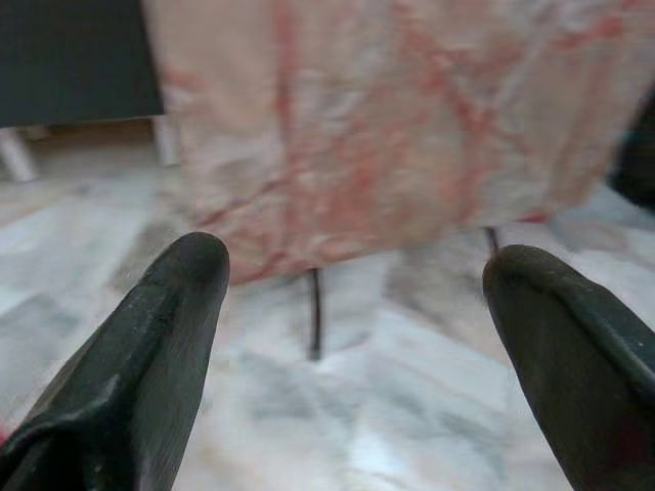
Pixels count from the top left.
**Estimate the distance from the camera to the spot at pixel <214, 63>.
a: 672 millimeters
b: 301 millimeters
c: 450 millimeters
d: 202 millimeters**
c

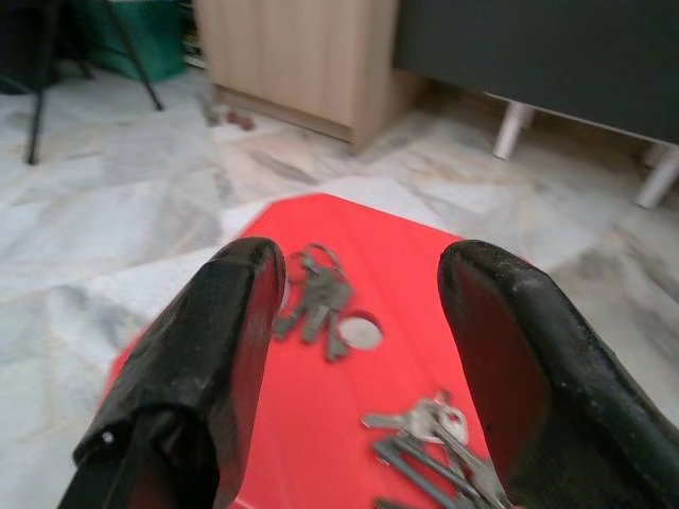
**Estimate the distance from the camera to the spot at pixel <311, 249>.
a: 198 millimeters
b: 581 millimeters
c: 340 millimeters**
c

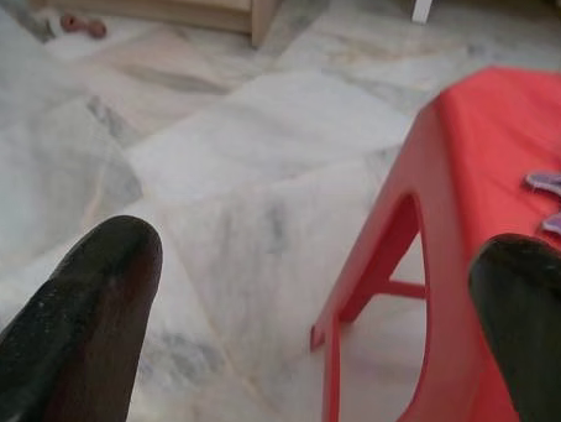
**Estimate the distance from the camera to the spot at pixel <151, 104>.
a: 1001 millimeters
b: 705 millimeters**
a

